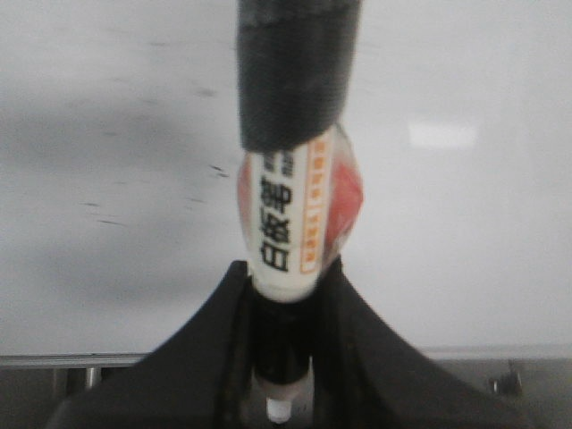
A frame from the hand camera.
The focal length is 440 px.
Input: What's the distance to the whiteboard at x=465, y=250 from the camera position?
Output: The camera is 22.0 centimetres from the whiteboard at x=465, y=250.
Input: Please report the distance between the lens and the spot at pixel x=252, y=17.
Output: Depth: 7.2 centimetres.
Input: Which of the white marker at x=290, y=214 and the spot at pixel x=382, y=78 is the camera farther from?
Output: The spot at pixel x=382, y=78 is farther.
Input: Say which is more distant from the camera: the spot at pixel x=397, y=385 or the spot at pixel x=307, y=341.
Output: The spot at pixel x=307, y=341 is more distant.
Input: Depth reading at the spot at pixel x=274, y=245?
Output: 9.3 centimetres or so.
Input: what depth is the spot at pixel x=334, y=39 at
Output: Maybe 7.3 centimetres.
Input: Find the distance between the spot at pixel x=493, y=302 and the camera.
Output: It's roughly 25.6 centimetres from the lens.
